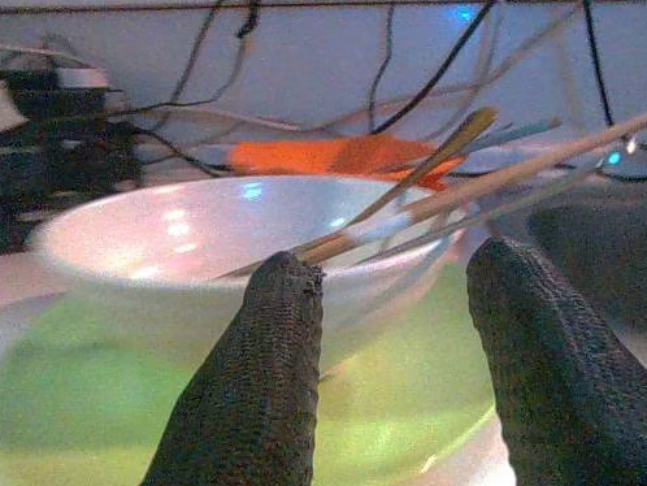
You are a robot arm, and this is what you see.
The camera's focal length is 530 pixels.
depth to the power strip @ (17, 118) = 535 mm
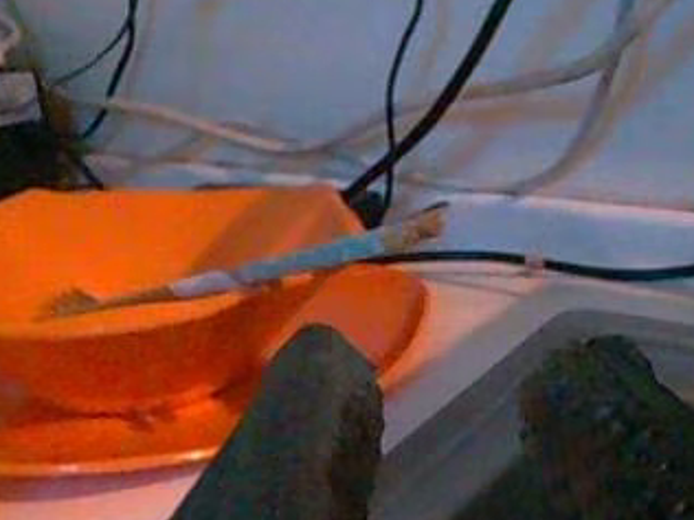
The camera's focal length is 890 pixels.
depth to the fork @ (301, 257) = 253 mm
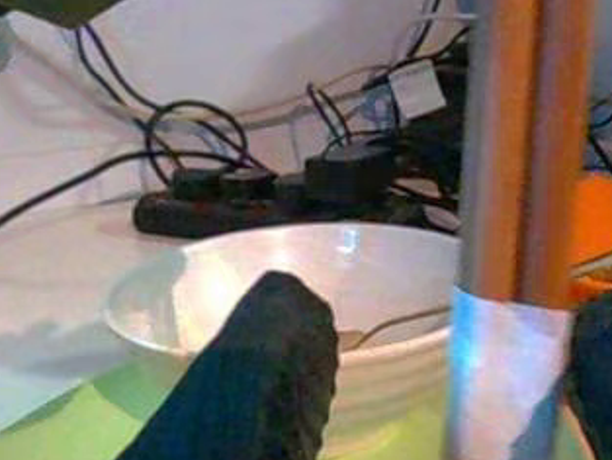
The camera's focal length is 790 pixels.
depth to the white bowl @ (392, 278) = 350 mm
